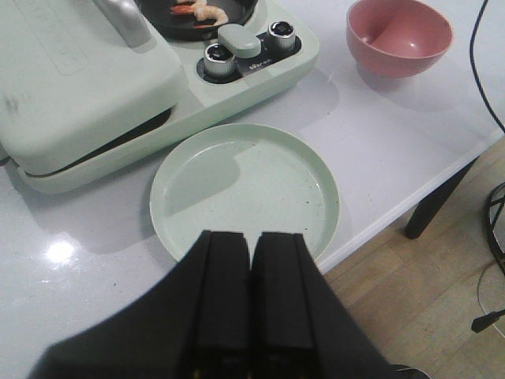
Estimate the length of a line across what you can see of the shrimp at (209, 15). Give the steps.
Physical span ≈ 3.6 cm
Edges: (196, 18), (225, 13)
Span in pixels = √((225 - 196)² + (18 - 13)²) = 29 px
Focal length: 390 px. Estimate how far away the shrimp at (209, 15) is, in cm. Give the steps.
Depth = focal length · physical span / span in pixels = 390 · 3.6 / 29 = 48.4 cm
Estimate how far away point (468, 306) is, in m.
1.14
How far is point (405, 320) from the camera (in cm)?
110.3
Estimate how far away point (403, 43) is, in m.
0.54
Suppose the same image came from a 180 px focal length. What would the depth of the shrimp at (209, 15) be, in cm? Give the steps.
Depth = focal length · physical span / span in pixels = 180 · 3.6 / 29 = 22.3 cm
